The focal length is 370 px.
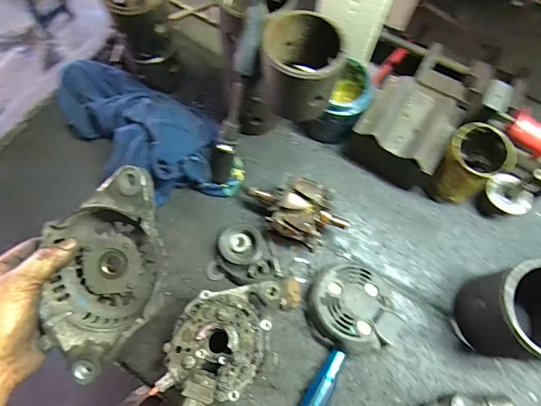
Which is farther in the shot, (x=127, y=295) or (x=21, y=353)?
(x=127, y=295)

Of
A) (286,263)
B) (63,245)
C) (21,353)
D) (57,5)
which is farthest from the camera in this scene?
(57,5)

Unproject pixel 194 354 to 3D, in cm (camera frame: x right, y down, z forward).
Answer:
(-8.2, 16.4, 40.1)

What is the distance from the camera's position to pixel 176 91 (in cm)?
62.9

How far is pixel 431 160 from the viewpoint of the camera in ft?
1.66

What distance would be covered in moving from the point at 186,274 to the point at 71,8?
2.15m

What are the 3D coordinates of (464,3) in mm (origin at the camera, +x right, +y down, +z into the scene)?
(982, -1012, 1835)

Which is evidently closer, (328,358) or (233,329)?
(233,329)

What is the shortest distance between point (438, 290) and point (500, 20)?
1847 millimetres

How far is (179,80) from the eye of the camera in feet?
2.08

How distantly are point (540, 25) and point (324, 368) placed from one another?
2043 millimetres

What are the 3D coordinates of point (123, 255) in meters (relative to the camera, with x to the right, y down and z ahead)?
(-0.141, 0.051, 0.354)

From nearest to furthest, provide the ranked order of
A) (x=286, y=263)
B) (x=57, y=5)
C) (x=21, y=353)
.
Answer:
(x=21, y=353), (x=286, y=263), (x=57, y=5)

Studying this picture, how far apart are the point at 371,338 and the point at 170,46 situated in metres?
0.50

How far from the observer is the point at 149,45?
1.733 ft

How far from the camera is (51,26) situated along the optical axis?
2019 mm

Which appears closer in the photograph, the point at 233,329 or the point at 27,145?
the point at 233,329

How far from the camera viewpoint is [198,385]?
0.38 m

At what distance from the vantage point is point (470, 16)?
6.093ft

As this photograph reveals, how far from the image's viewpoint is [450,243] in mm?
543

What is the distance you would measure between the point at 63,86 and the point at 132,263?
15.56 inches

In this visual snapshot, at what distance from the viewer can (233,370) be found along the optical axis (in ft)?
1.30

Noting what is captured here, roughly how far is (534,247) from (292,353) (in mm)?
416
